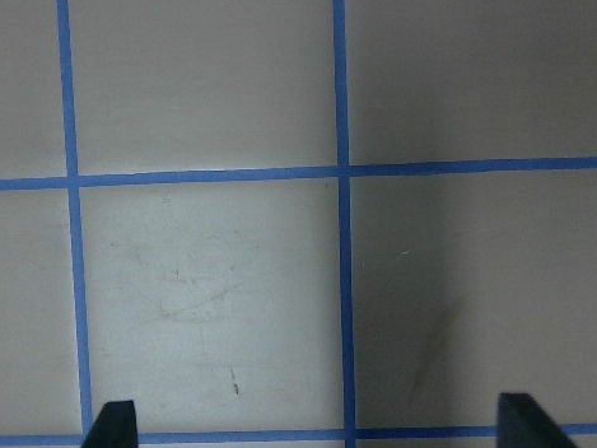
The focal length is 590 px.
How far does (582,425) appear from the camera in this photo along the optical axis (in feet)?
1.809

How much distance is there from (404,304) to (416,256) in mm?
45

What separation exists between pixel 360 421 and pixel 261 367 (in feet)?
0.338

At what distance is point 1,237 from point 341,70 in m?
0.338

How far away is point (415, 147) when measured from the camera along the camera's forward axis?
1.699 feet

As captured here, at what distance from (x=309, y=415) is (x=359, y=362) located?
0.220 ft

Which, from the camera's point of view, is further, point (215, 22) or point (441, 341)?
point (441, 341)

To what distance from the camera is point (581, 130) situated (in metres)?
0.519

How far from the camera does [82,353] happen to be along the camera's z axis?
535mm

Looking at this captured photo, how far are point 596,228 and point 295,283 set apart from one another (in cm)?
26.6

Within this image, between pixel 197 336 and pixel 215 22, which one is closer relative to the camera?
pixel 215 22

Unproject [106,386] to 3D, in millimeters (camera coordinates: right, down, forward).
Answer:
(-176, 149, 539)

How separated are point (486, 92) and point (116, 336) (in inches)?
15.46

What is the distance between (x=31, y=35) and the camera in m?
0.499

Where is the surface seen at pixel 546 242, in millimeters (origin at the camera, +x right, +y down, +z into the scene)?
(217, 16, 530)

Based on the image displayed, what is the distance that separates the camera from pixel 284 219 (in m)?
0.523

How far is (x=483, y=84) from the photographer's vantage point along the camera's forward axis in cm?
51.2

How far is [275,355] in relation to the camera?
1.767ft

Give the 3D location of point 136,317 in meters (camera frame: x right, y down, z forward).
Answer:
(-0.147, 0.085, 0.532)

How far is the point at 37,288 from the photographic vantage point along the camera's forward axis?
52.7 cm

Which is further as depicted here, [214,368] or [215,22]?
[214,368]
